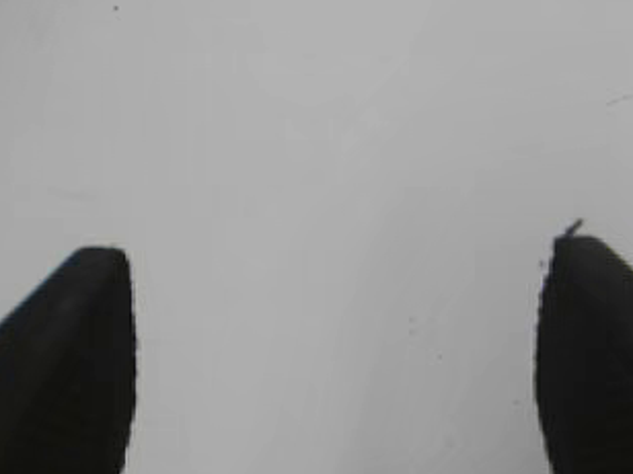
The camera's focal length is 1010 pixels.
Relative to the camera, point [580, 185] sits at a depth of forty centimetres.
Relative to the camera, point [296, 310] sits at a depth of thirty-eight centimetres.
Relative to the camera, point [609, 433] sits at a depth of ten centimetres.
Relative to the camera, point [85, 423] sits at a depth of ten centimetres.
Relative to the camera, point [227, 23] sits at a depth of forty-four centimetres.
Relative to the camera, point [592, 154] sits at a depth of forty centimetres.
From the viewpoint of this photo, point [597, 327] is ten centimetres away.
The distance from point [597, 327] to point [227, 23] is thirty-seven centimetres.
